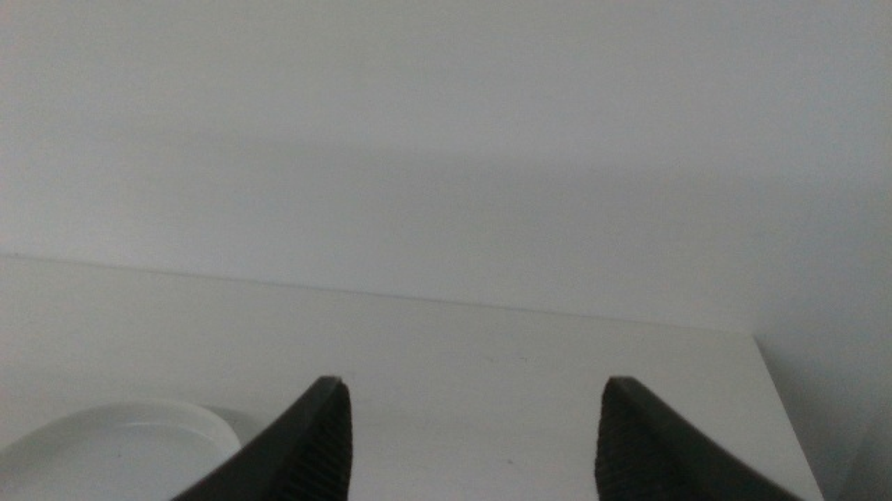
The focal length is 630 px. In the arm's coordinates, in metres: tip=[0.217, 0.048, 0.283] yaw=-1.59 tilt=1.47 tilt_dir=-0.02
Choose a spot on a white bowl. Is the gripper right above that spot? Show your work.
White bowl: at (126, 444)
Spot straight below the gripper: below the picture
Error right in the picture ≈ -0.244 m
Error up in the picture ≈ 0.269 m
Picture right, in the arm's axes = (cos(yaw), sin(yaw)) = (cos(-1.59), sin(-1.59)) = (-0.019, -1.000)
Picture up, in the arm's axes = (-sin(yaw), cos(yaw)) = (1.000, -0.019)
Move = error right × picture right + error up × picture up = -0.244 × (-0.019, -1.000) + 0.269 × (1.000, -0.019) = (0.274, 0.239) m
Goal = tip + move = (0.217, 0.048) + (0.274, 0.239) = (0.491, 0.287) m
Length of the move = √(0.274² + 0.239²) = 0.364 m
Lined up (within 0.02 m)? 0.364 ≥ 0.02, so no
